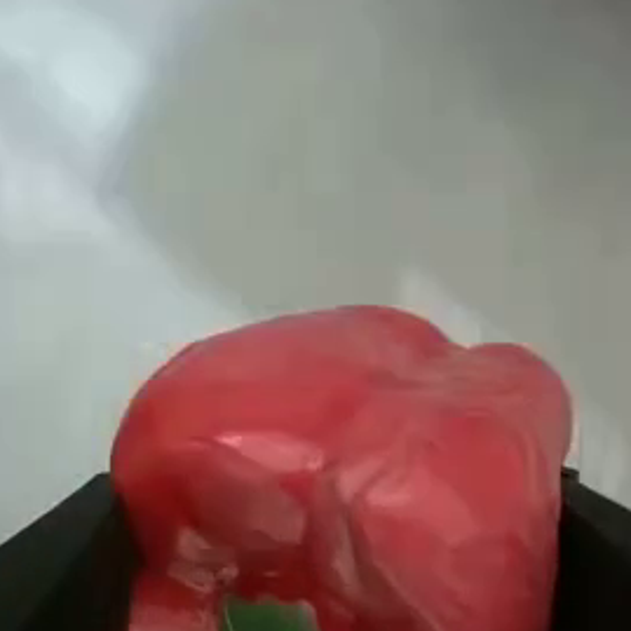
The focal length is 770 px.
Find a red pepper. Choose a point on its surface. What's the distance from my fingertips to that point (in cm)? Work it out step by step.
Where the fingertips would meet: at (348, 516), depth: about 10.9 cm
Red pepper: at (338, 451), depth: about 9.3 cm
Ahead = object depth - fingertip depth = 9.3 - 10.9 = -1.6 cm
Right of the fingertips: about -0.3 cm
Down from the fingertips: about -1.1 cm
Distance = sqrt(ahead^2 + right^2 + down^2) = sqrt((-1.6)^2 + (-0.3)^2 + (-1.1)^2) = 2.0 cm
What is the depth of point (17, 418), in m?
0.397
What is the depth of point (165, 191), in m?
0.338
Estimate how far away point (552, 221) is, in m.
0.261
